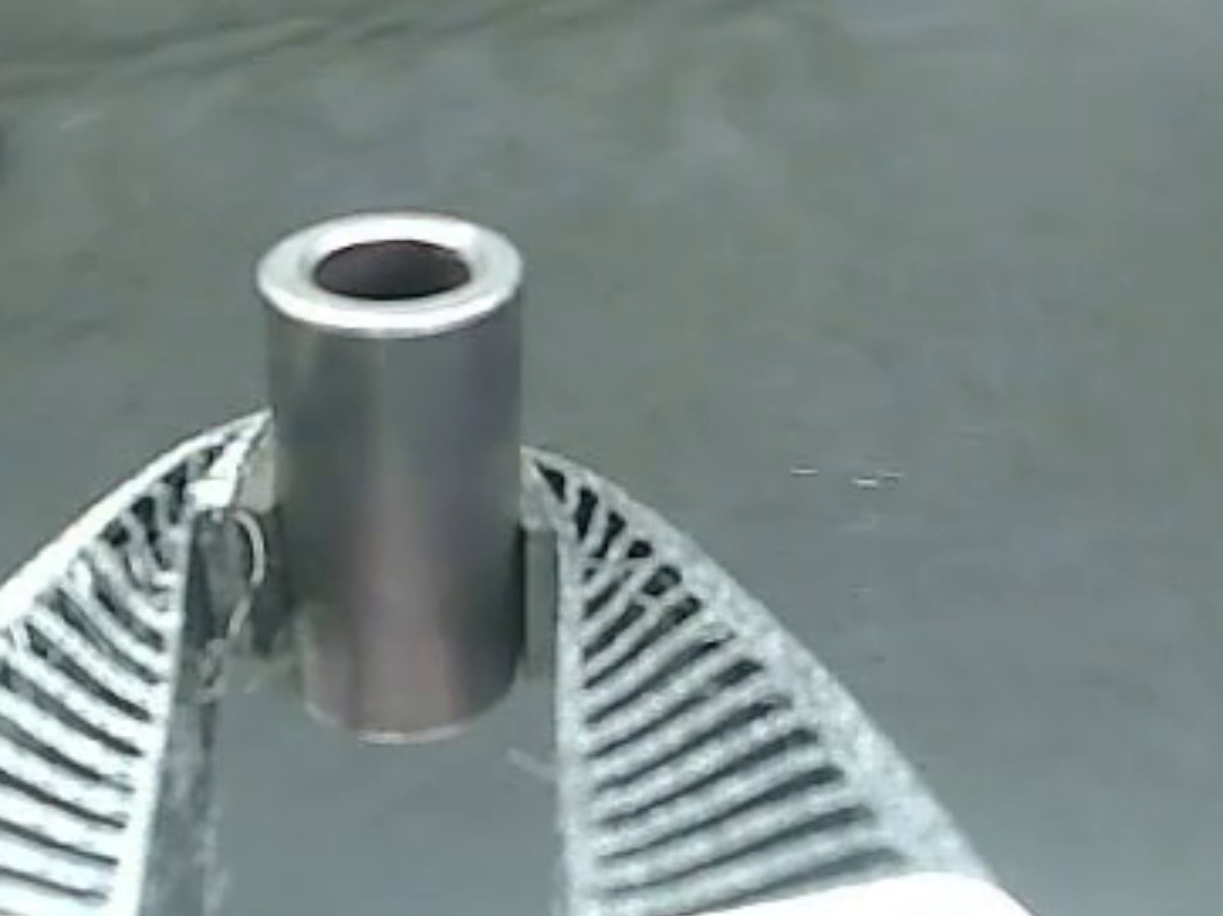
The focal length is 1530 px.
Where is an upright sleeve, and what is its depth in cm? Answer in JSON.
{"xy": [390, 346], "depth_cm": 11.5}
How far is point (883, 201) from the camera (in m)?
0.314
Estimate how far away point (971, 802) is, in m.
0.275
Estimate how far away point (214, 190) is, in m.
0.321
